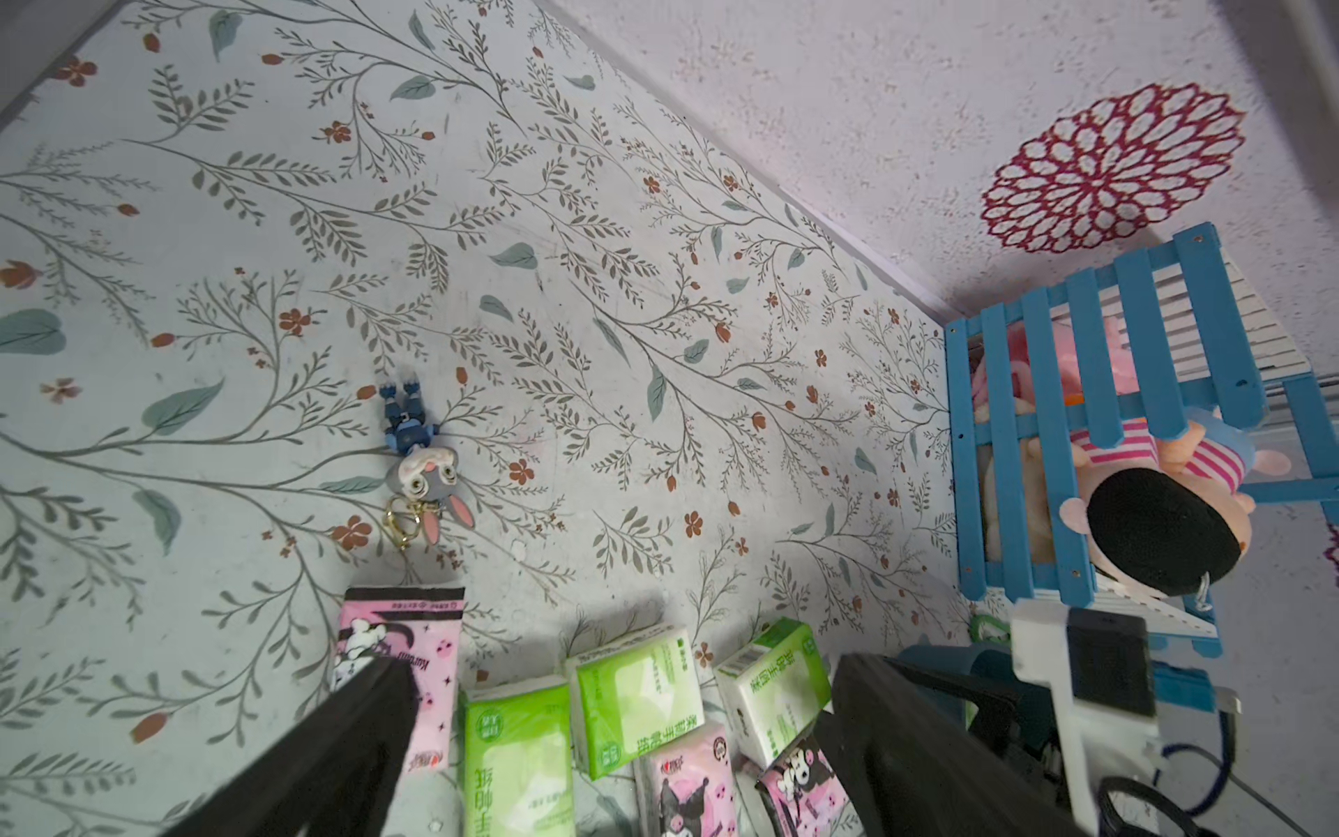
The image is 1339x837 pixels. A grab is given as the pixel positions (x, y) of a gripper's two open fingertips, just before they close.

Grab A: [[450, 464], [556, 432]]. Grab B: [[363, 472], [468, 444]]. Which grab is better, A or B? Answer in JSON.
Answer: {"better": "B", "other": "finger_hits_object"}

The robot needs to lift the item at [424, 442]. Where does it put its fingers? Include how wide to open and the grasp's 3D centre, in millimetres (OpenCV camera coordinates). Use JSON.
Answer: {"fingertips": [[363, 472], [471, 448]], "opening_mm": 54, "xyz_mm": [-116, 23, 251]}

